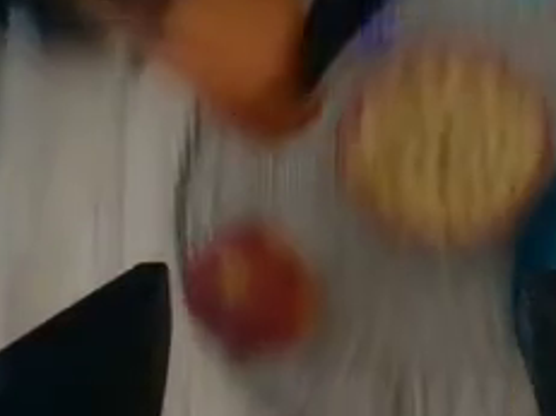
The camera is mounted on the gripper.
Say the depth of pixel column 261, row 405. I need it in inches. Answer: 18.2
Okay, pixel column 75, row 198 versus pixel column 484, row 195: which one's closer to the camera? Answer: pixel column 484, row 195
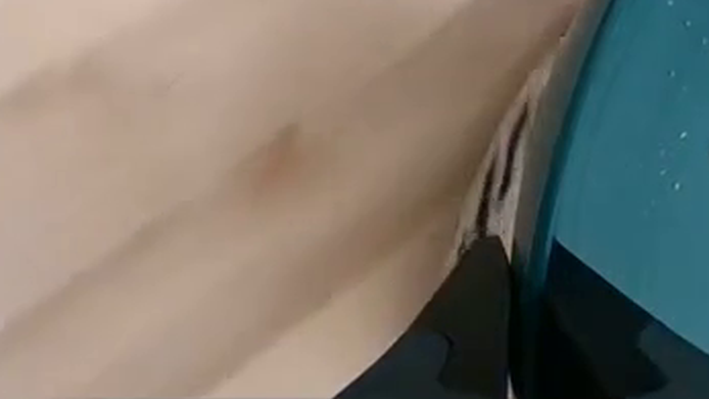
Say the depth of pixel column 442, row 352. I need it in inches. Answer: 2.6
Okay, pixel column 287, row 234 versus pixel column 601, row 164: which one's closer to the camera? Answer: pixel column 601, row 164
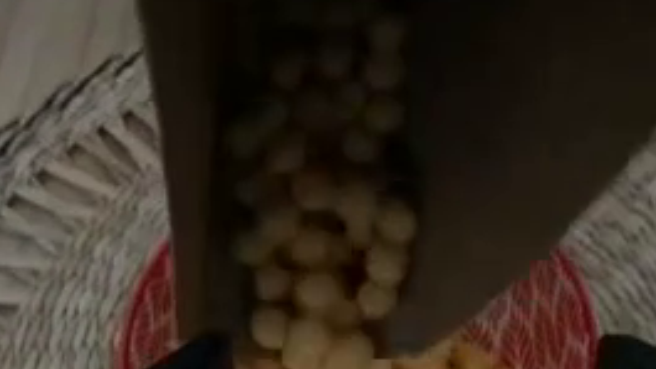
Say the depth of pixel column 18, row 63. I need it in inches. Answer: 14.5
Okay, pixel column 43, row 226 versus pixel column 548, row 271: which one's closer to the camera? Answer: pixel column 548, row 271
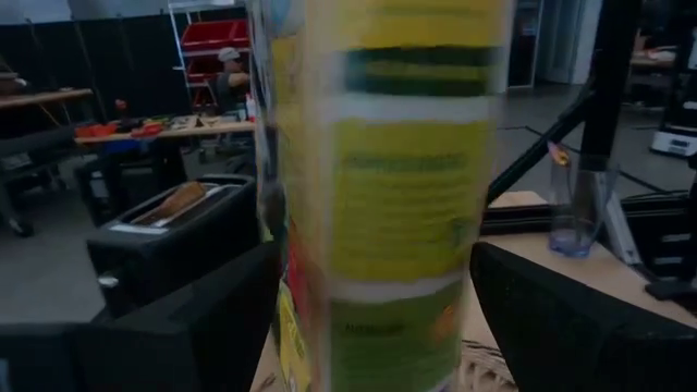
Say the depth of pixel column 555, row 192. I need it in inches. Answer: 21.8
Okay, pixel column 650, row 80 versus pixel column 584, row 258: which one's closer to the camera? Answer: pixel column 584, row 258
